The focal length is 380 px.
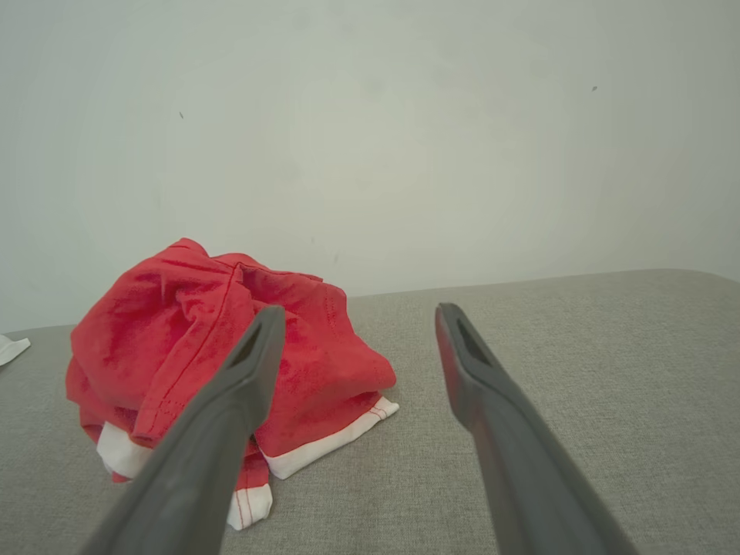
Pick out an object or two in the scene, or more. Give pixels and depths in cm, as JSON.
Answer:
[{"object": "garment", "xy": [188, 331], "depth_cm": 19.1}]

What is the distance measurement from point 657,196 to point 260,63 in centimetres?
59.7

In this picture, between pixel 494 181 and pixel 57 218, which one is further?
pixel 57 218

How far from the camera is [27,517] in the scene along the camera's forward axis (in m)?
0.219

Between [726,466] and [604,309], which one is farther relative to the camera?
[604,309]

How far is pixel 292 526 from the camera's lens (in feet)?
0.639

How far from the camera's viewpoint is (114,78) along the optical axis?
0.558m

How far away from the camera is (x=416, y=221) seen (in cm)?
59.2

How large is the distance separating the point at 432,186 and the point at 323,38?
0.244 meters

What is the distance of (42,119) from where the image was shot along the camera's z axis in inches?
23.21

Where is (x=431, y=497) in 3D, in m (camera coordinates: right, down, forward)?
(0.035, 0.123, 0.199)

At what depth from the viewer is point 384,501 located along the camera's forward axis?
200 millimetres

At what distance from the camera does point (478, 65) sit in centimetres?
51.3

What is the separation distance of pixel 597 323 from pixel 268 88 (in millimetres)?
509

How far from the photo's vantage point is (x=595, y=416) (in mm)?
233

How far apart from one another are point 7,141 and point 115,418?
0.682 metres

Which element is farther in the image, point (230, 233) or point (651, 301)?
point (230, 233)

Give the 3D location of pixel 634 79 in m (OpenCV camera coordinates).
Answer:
(0.351, -0.262, 0.500)
